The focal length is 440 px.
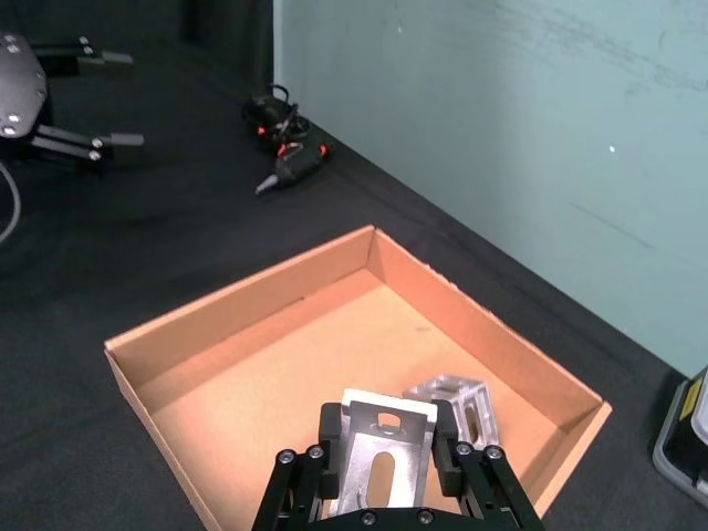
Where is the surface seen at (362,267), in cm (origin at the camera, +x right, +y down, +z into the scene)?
(0.8, 0.1, 36.0)

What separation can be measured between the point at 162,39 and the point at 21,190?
0.444 metres

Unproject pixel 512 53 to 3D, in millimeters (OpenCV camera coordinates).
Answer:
(226, -301, 611)

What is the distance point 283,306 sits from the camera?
0.313m

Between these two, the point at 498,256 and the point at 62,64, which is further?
the point at 498,256

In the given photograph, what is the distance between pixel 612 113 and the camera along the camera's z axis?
0.544 metres

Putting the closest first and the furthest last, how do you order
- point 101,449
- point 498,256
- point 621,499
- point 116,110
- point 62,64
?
point 101,449 → point 621,499 → point 62,64 → point 498,256 → point 116,110

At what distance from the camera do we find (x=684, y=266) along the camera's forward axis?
543mm

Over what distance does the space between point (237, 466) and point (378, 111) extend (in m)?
0.747

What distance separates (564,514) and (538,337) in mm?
132

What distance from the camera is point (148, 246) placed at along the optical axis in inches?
13.37

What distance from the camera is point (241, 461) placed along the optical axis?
9.03 inches

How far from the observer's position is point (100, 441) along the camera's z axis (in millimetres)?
226

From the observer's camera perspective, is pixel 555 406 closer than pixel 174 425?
No

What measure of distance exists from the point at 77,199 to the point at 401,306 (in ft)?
0.935

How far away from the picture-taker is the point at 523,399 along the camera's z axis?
292mm

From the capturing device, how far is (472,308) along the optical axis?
0.298 metres

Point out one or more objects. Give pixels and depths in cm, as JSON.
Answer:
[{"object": "iron", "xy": [383, 433], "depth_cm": 15.9}]
